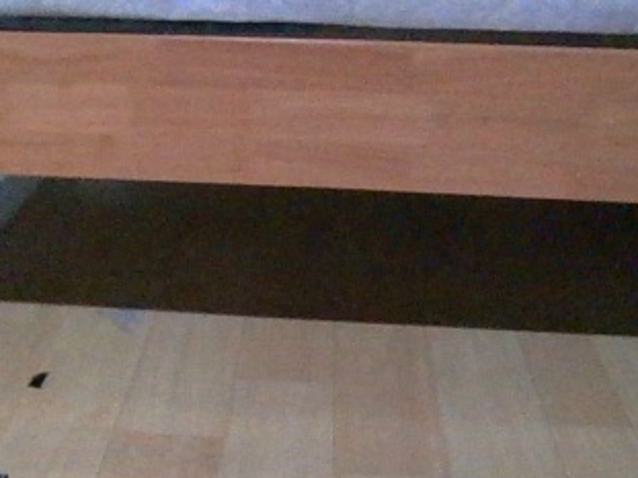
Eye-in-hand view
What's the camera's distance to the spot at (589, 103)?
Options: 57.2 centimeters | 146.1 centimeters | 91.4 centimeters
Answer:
91.4 centimeters
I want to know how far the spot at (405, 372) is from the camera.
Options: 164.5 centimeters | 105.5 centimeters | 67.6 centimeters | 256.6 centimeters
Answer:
105.5 centimeters
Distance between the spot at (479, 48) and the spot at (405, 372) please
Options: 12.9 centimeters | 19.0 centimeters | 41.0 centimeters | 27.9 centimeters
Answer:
41.0 centimeters
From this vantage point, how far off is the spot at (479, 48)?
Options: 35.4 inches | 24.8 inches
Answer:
35.4 inches
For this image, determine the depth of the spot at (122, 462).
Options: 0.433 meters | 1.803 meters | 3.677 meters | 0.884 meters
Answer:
0.884 meters
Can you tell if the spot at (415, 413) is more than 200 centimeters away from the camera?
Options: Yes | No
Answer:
No
